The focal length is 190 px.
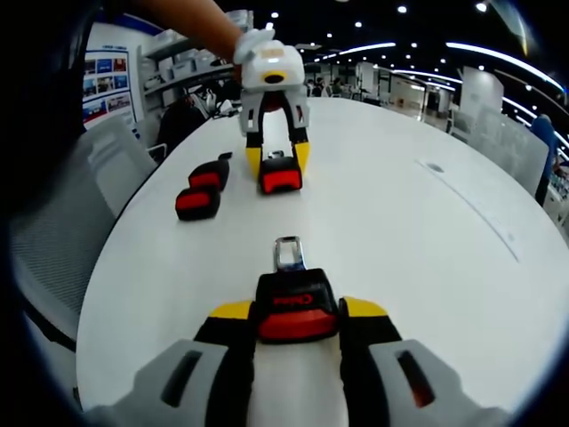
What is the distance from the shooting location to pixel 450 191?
231 millimetres

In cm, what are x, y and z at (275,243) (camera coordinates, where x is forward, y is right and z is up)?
(17.2, -1.5, -2.3)

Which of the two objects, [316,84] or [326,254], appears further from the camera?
[316,84]

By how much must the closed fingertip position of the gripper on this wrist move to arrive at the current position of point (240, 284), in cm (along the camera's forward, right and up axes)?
(1.4, -4.4, 0.9)

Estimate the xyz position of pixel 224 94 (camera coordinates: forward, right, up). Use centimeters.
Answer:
(90.6, -40.4, 74.9)

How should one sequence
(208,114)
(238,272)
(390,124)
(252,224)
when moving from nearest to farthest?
(238,272) < (252,224) < (390,124) < (208,114)

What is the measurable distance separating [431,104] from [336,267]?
6719mm

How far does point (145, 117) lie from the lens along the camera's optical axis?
1.544 meters

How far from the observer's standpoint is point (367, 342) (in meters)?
0.059

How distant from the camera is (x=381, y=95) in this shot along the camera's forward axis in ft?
15.271

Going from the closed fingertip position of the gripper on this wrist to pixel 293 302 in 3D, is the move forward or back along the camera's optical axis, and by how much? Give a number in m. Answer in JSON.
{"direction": "back", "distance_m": 0.026}

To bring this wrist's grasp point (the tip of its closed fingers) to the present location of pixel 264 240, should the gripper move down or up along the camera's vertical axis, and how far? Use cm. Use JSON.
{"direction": "up", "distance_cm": 4.1}

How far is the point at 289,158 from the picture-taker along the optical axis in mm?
248

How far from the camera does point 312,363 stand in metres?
0.092

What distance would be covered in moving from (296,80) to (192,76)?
2.534m

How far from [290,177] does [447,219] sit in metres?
0.213

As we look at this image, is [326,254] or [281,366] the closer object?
[281,366]

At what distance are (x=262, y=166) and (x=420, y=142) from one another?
0.497 meters

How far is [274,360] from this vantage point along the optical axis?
0.308 ft

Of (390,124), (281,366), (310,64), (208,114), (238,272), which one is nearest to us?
(281,366)

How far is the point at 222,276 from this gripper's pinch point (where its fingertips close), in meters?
0.066

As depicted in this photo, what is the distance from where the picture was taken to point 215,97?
2.999 ft

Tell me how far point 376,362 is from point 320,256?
114mm

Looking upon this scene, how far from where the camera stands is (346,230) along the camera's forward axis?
0.179m

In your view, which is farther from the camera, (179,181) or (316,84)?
(316,84)

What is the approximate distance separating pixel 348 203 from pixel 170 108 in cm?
189.3

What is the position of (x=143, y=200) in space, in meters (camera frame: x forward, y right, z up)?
(0.250, -0.256, 0.031)
